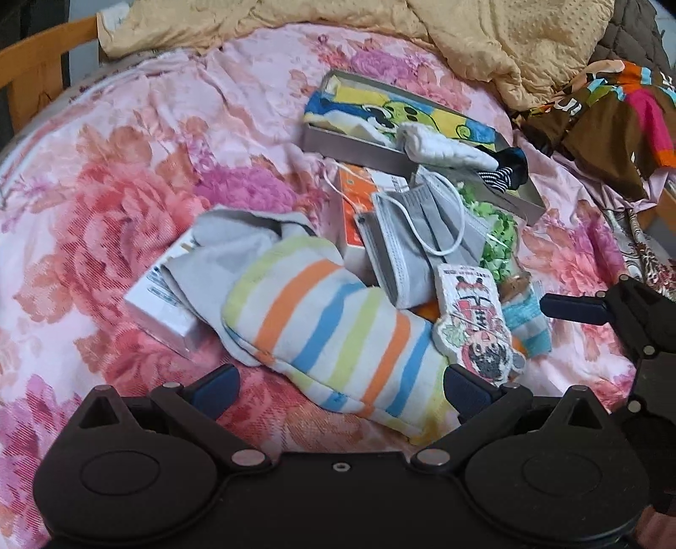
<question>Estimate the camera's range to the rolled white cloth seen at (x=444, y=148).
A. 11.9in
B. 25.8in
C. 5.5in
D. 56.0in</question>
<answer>A</answer>
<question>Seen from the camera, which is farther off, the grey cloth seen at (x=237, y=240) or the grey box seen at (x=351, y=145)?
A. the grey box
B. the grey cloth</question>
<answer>A</answer>
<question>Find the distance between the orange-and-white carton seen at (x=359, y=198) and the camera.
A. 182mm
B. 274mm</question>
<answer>B</answer>
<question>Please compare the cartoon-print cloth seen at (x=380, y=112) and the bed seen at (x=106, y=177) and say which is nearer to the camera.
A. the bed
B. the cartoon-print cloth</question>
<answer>A</answer>
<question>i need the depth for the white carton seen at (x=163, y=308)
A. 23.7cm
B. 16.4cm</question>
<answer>B</answer>
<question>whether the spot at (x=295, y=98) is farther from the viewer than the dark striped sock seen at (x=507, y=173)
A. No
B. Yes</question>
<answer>B</answer>
